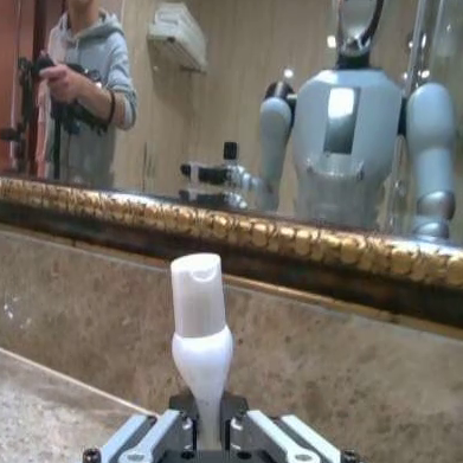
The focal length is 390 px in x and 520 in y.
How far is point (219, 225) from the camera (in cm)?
37.1
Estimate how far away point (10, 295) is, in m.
0.512
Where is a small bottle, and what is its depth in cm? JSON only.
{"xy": [203, 340], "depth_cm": 20.5}
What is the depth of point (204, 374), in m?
0.204
